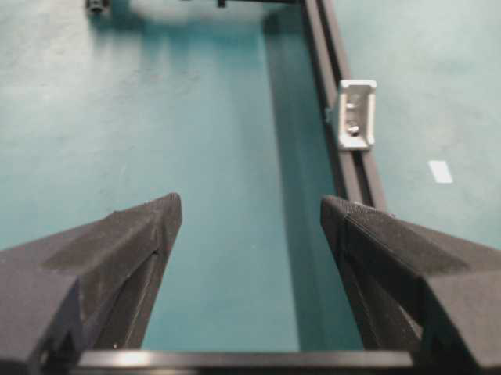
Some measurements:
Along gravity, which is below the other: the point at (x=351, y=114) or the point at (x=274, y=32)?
the point at (x=274, y=32)
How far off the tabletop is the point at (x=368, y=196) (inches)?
approx. 1.3 inches
